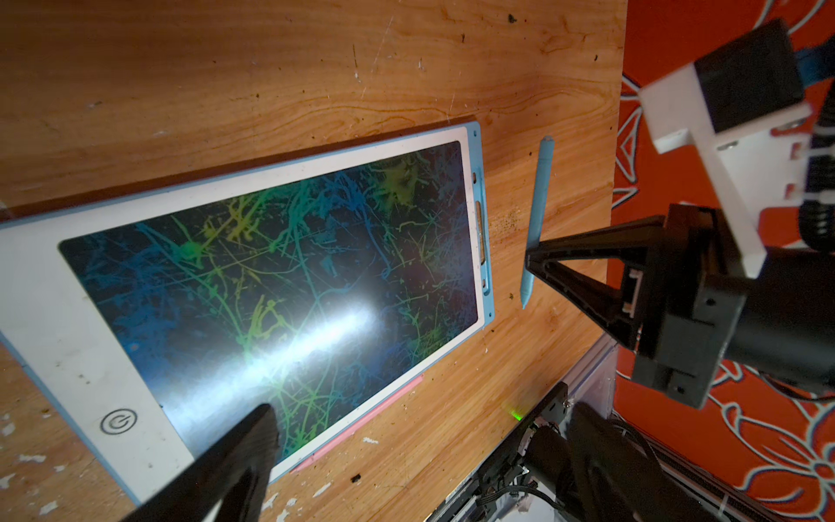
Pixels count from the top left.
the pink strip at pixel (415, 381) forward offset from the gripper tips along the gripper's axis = 5.0 in
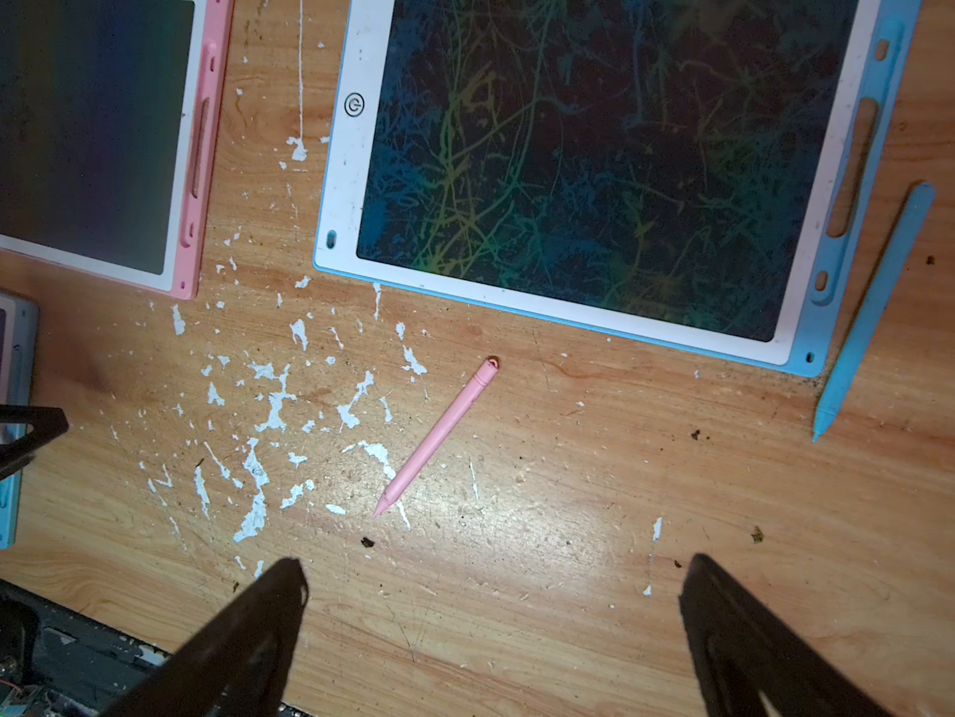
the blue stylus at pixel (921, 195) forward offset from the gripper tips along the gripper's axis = 5.3 in
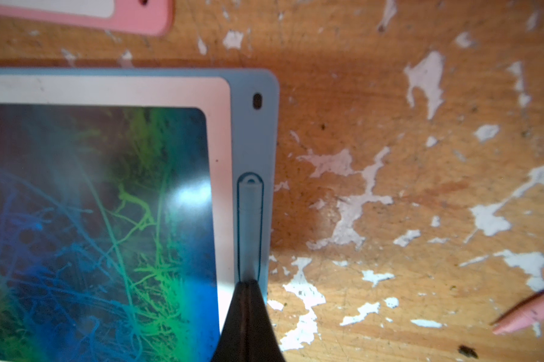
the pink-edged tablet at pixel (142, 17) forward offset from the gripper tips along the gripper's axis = 0.6 in
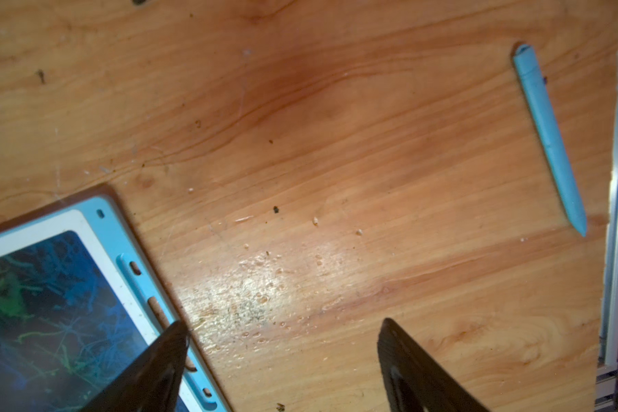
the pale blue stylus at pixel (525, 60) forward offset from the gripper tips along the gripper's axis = 2.9 in
